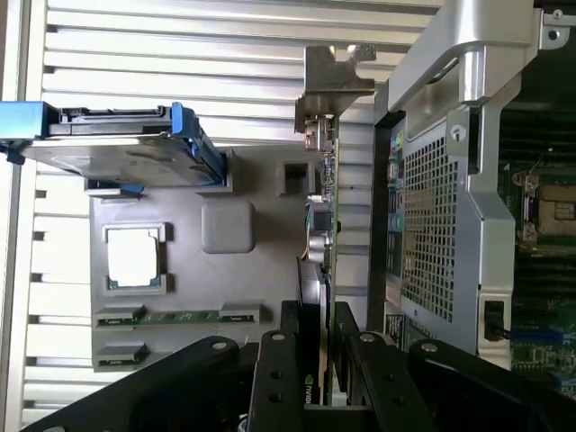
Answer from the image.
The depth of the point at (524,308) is 0.322 m.
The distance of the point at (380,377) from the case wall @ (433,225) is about 0.164 m.
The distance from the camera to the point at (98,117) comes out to 0.182 m.
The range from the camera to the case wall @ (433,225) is 0.229 m.
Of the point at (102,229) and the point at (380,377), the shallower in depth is the point at (380,377).
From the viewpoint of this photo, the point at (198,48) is 0.341 m away.
